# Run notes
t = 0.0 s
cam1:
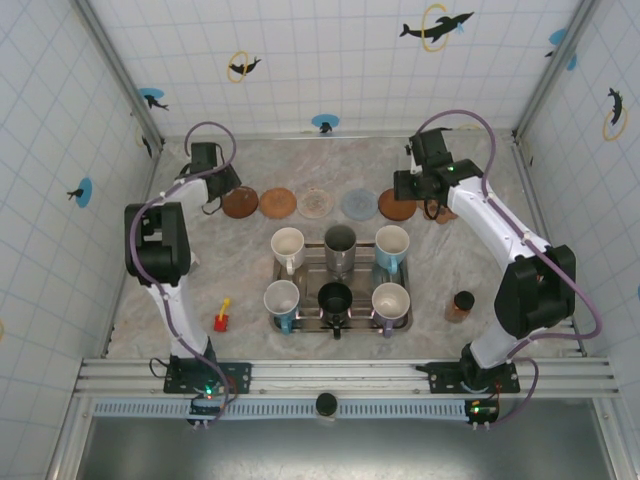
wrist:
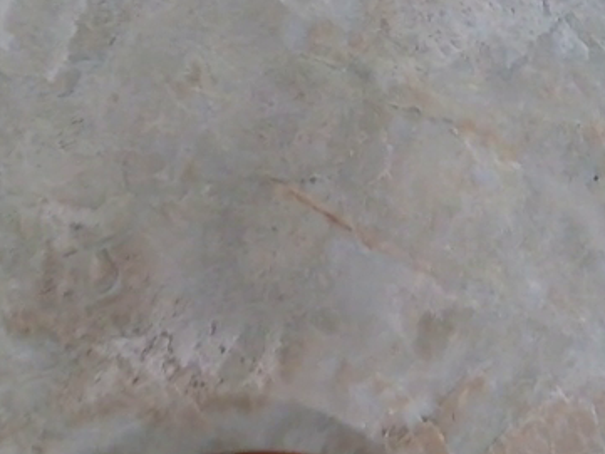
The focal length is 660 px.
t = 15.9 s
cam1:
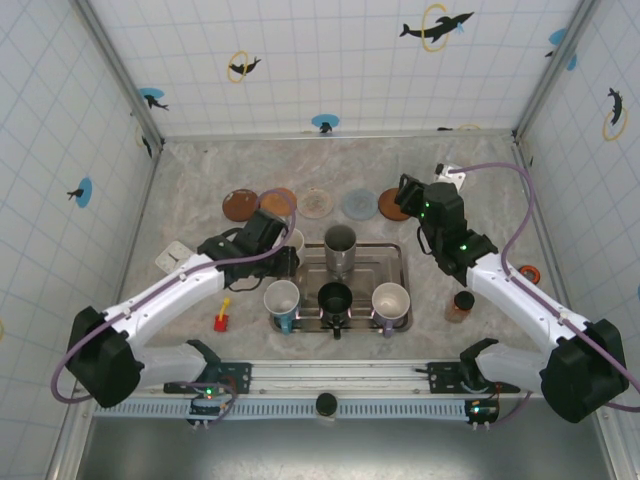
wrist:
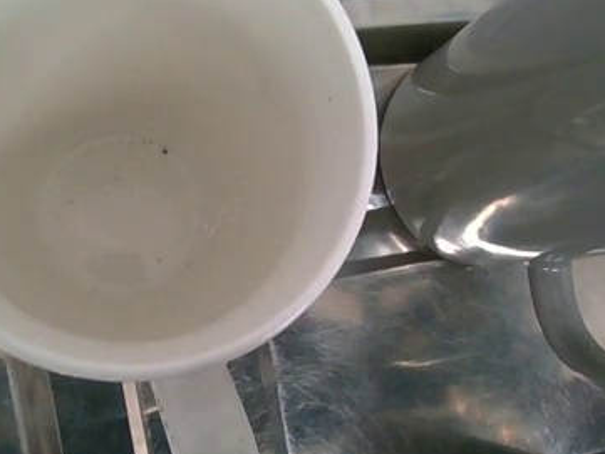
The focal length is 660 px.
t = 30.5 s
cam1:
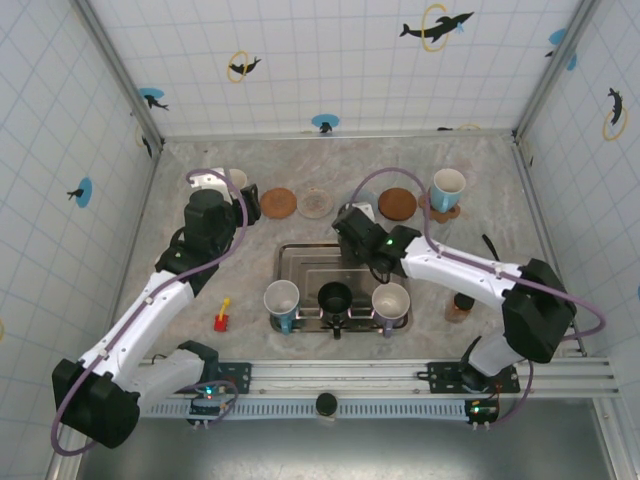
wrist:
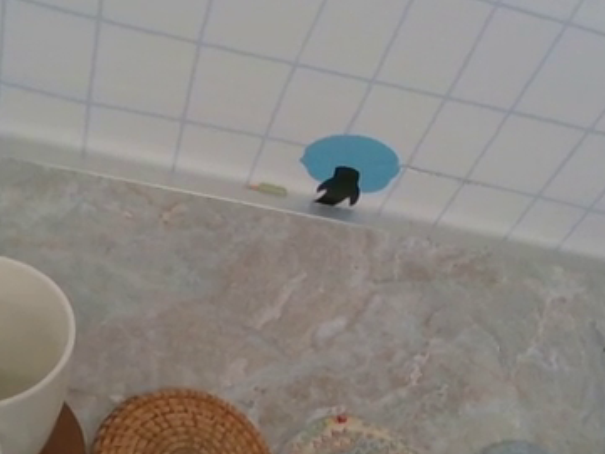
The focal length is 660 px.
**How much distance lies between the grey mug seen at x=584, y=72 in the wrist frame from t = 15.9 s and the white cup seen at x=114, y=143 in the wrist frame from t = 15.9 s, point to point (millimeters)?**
122 mm.

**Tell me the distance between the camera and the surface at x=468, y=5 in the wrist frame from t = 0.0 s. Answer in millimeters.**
214 mm.

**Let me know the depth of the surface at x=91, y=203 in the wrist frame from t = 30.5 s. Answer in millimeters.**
500 mm.

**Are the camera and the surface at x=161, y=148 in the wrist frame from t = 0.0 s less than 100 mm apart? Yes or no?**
No.

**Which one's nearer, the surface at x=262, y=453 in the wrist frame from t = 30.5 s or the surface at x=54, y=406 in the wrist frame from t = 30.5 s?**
The surface at x=54, y=406 in the wrist frame from t = 30.5 s.

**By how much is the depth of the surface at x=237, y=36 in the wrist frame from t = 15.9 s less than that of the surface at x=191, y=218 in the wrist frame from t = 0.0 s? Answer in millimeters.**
26 mm.

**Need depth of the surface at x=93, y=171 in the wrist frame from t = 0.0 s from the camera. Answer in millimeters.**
156 mm.

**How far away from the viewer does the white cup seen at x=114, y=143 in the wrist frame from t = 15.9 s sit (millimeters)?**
190 mm.

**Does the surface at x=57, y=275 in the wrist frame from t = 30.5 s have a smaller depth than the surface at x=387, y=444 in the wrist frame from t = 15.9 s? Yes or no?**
No.

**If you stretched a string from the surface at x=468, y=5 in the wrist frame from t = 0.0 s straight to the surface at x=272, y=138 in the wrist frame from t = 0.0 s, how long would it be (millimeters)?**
83 mm.

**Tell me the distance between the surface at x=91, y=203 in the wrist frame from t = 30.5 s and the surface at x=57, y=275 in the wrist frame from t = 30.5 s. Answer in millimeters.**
81 mm.

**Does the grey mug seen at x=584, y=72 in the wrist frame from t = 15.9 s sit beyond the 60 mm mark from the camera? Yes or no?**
Yes.

